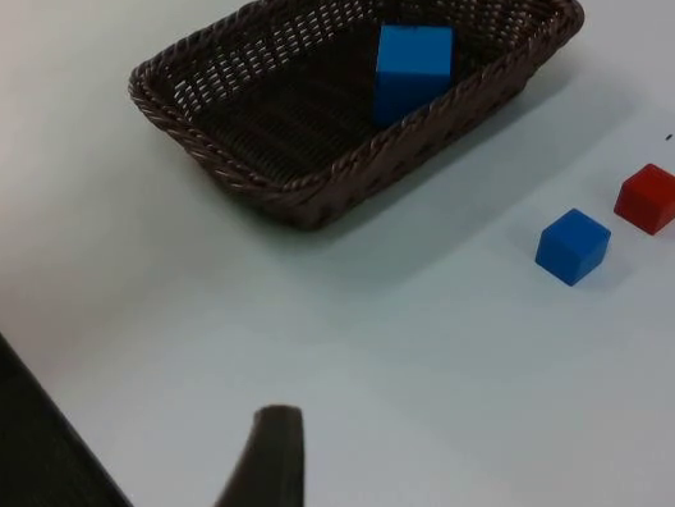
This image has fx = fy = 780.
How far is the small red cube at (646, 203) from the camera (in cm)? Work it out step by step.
True size: about 3.8 cm
Opposite edges: (634, 224), (666, 170)
Apparent size = sqrt((666 - 634)^2 + (224 - 170)^2) = 63 px
Distance = focal length * true size / apparent size = 780 * 3.8 / 63 = 47.0 cm
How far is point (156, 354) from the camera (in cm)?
47.0
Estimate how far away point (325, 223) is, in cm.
51.4
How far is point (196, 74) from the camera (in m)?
0.58
